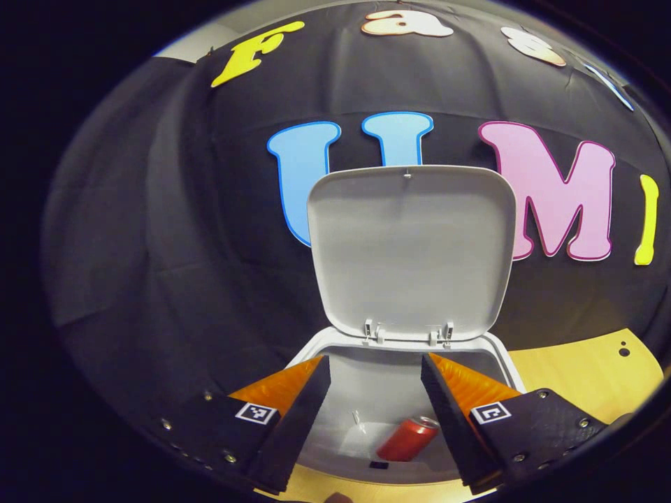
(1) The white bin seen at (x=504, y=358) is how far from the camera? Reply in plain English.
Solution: From where the picture was taken, the white bin seen at (x=504, y=358) is about 150 mm away.
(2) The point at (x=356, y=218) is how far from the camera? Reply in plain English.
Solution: From where the picture was taken, the point at (x=356, y=218) is about 203 mm away.
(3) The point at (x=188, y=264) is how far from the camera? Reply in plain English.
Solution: From where the picture was taken, the point at (x=188, y=264) is about 570 mm away.
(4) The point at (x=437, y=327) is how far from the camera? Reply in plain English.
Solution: From where the picture was taken, the point at (x=437, y=327) is about 212 mm away.
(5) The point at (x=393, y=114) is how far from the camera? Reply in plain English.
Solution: From where the picture was taken, the point at (x=393, y=114) is about 340 mm away.
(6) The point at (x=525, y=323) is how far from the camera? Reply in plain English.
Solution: From where the picture was taken, the point at (x=525, y=323) is about 368 mm away.
